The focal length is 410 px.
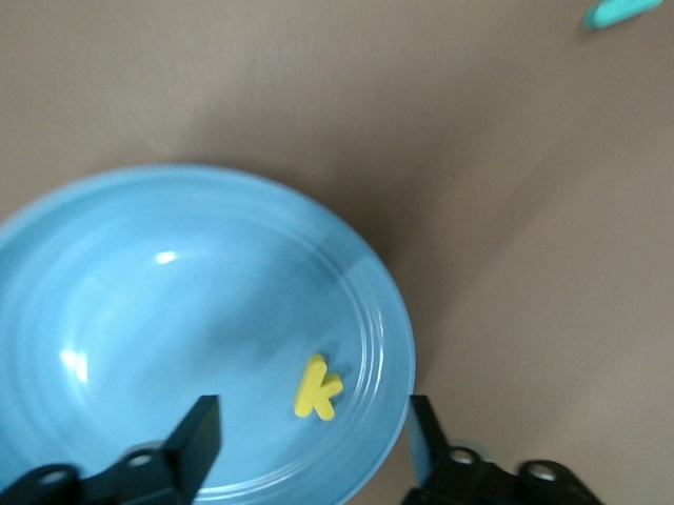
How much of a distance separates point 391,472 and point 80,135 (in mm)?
237

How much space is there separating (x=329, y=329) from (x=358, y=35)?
0.134 m

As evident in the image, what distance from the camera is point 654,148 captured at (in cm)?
20.9

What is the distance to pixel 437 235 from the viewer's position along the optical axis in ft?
0.667

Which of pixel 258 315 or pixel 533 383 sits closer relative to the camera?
pixel 258 315

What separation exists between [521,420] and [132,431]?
21.8 cm

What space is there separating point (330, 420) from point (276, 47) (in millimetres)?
180

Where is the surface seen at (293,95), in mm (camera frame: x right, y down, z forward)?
(-20, -70, 176)

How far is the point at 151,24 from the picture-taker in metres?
0.160

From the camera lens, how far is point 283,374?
20.5 centimetres

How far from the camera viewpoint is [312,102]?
0.583 ft

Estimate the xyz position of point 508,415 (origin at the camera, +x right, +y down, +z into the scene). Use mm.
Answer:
(100, 94, 242)

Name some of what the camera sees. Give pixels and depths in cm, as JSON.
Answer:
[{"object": "blue plate", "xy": [159, 304], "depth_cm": 18.7}]

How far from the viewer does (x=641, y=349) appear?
0.800 feet

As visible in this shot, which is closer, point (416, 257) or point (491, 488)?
point (491, 488)

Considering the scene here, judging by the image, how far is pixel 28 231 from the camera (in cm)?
15.5

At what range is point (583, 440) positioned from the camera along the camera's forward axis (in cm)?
25.7

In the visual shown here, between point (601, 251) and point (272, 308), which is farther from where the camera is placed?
point (601, 251)
